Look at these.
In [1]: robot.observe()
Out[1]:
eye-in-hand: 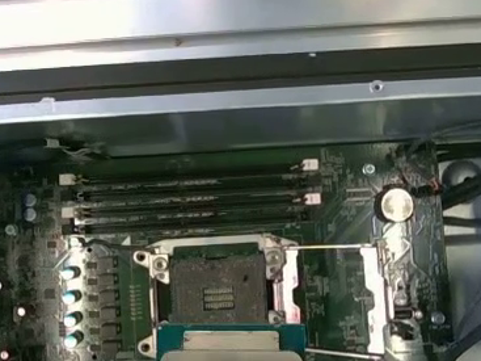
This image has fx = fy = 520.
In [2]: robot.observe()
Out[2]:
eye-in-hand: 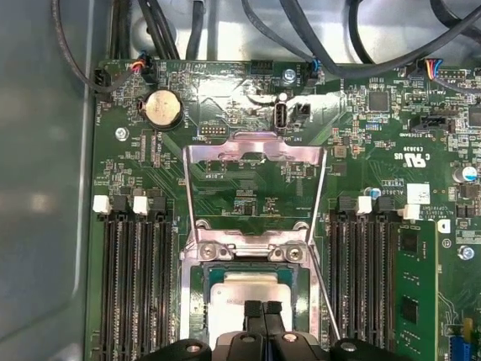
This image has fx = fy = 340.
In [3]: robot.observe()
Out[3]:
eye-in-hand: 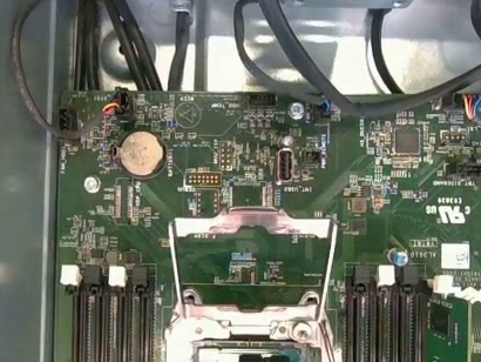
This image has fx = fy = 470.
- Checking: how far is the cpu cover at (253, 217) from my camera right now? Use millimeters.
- 210 millimeters
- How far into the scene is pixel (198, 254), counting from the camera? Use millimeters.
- 214 millimeters
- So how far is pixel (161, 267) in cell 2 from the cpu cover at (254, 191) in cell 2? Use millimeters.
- 66 millimeters
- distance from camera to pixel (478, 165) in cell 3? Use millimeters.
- 210 millimeters
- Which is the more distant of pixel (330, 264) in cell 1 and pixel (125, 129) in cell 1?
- Pixel (330, 264) in cell 1
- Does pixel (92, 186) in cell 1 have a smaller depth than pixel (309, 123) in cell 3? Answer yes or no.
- No
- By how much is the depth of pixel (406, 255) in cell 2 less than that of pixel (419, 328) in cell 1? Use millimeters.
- 159 millimeters
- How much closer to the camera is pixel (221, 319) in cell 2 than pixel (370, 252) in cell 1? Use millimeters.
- 159 millimeters
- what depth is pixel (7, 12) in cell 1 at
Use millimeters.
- 357 millimeters
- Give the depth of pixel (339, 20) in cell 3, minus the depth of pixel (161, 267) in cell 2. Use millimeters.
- 54 millimeters
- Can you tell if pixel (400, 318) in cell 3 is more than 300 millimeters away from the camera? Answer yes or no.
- No
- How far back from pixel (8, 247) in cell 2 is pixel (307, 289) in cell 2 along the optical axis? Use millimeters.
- 54 millimeters
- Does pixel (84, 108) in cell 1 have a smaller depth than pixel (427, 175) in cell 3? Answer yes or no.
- Yes
